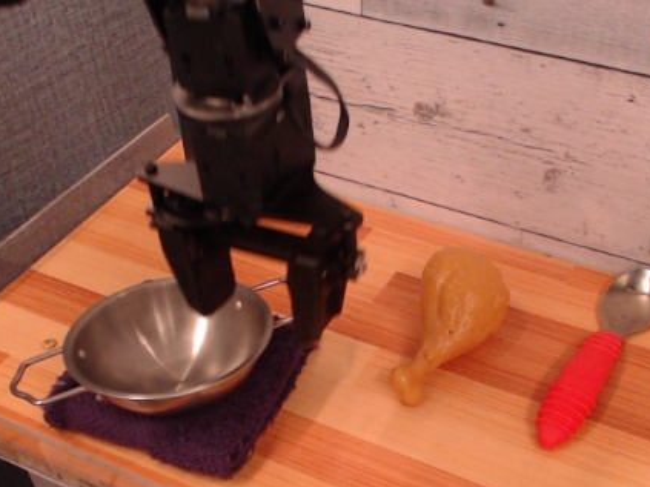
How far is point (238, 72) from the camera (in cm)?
33.0
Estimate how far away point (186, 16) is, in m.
0.32
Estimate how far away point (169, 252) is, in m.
0.40
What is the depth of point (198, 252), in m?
0.41
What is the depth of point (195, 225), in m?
0.40
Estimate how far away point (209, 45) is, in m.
0.33
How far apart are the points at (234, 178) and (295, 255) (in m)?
0.04
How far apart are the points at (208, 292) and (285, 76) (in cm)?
11.0
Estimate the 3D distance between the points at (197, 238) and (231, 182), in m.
0.05
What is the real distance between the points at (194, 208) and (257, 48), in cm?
8.9
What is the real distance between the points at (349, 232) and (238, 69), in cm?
7.4
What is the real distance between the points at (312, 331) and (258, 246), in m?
0.04
